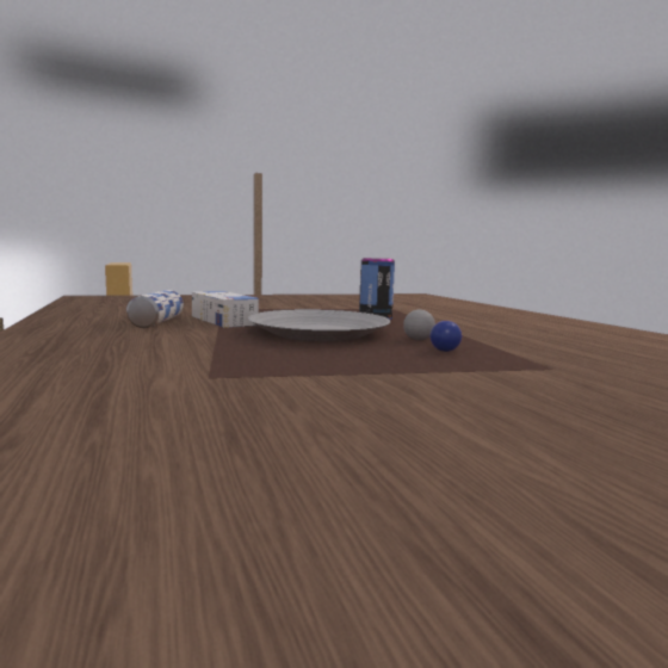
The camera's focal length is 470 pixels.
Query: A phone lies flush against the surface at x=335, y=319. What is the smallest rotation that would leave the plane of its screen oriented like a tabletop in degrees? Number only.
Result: 27
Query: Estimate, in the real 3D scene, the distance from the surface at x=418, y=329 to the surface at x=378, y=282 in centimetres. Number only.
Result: 21
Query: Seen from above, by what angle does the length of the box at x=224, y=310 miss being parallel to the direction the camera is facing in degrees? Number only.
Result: 37
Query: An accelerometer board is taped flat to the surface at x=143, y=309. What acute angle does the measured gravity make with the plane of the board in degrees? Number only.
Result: 0
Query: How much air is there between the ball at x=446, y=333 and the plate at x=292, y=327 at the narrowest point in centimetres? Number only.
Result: 8
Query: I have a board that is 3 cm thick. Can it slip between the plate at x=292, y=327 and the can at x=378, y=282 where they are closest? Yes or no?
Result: Yes
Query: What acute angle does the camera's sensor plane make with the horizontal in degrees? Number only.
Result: 80
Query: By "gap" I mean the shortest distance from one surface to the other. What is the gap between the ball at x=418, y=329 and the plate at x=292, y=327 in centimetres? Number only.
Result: 2
